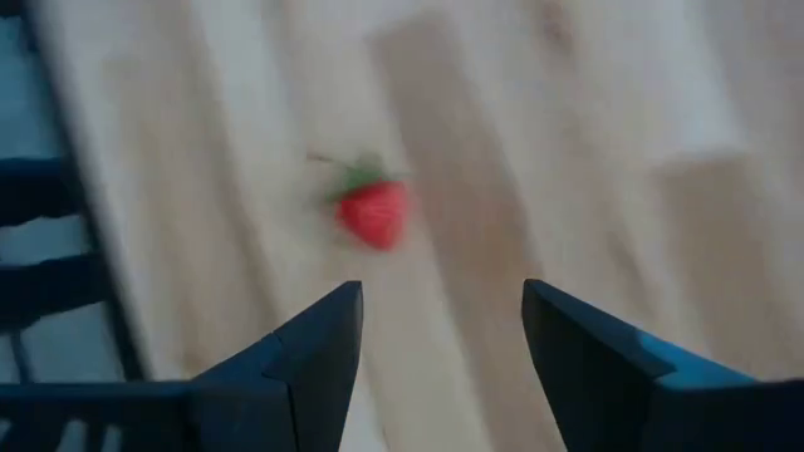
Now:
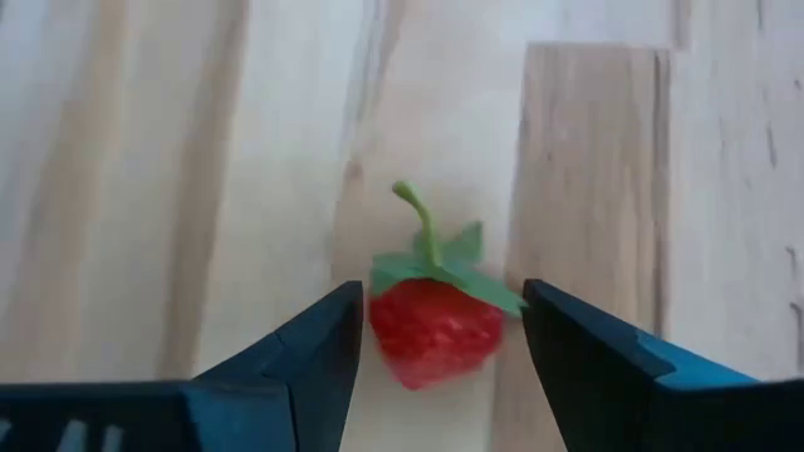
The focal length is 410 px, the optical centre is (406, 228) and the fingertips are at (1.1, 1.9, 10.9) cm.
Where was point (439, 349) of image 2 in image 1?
[384, 225]
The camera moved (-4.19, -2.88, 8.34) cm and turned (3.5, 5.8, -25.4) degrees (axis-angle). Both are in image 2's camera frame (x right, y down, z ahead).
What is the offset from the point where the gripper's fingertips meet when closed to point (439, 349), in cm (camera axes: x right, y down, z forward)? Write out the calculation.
In image 1: (384, 225)
Lens distortion: small
Without the rotation = (384, 225) rotated by (-3.5, -5.8, 25.4) degrees = (341, 231)
Parallax in y = 231 - 349 = -118 px
Pixels from centre = 231 - 228 = 3 px
Depth = (focal length · move down - pixels from centre · move ahead) / parallax = (410 · (-2.88) - 3 · 8.34) / (-118) = (-1180.8 - 25.02) / (-118) = -1205.82 / (-118) = 10.2 cm
Right of the camera = (x - centre x) · depth / focal length = (439 - 406) · 10.2 / 410 = 0.8 cm
Down from the camera = (y - centre y) · depth / focal length = (349 - 228) · 10.2 / 410 = 3.0 cm
From the fingertips = (right, down, depth) - fingertips = (0.8, 3.0, 10.2) - (1.1, 1.9, 10.9) = (-0.3, 1.1, -0.7) cm
Between the fingers? yes
